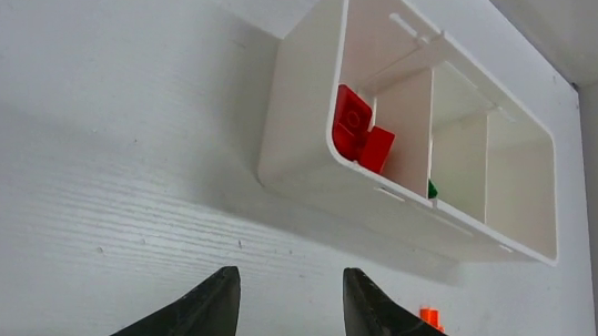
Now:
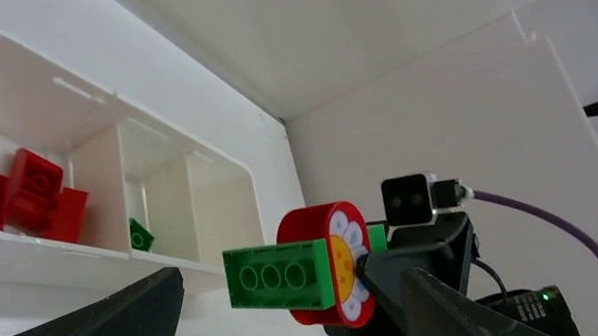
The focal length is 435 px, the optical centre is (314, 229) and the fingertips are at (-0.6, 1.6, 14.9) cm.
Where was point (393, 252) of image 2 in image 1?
out of view
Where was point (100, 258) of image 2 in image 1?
[403, 202]
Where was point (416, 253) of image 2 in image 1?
out of view
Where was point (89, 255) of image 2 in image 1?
[395, 196]
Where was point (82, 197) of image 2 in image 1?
[389, 139]
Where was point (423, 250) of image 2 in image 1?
out of view
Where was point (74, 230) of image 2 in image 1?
[378, 169]
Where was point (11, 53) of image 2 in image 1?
out of view
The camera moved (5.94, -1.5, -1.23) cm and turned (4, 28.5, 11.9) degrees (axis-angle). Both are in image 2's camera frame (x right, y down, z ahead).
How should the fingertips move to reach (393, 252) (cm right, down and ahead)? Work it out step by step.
Same point in image 1: out of view, so can't triangulate
Depth by eye: about 24.1 cm
Right of the camera = (x - centre x) * depth / focal length = (393 - 314) * 24.1 / 435 = 4.4 cm
Down from the camera = (y - centre y) * depth / focal length = (252 - 229) * 24.1 / 435 = 1.3 cm
Offset = (right, down, depth) - fingertips = (4.4, 1.3, 24.1) - (-0.6, 1.6, 14.9) = (5.0, -0.3, 9.2) cm
If I closed now, would that point be between the fingertips? no
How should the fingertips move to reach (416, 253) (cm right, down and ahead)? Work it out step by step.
Same point in image 1: out of view, so can't triangulate
Depth by eye: about 26.2 cm
Right of the camera = (x - centre x) * depth / focal length = (416 - 314) * 26.2 / 435 = 6.1 cm
Down from the camera = (y - centre y) * depth / focal length = (253 - 229) * 26.2 / 435 = 1.4 cm
Offset = (right, down, depth) - fingertips = (6.1, 1.4, 26.2) - (-0.6, 1.6, 14.9) = (6.7, -0.2, 11.3) cm
If I closed now, would that point be between the fingertips? no
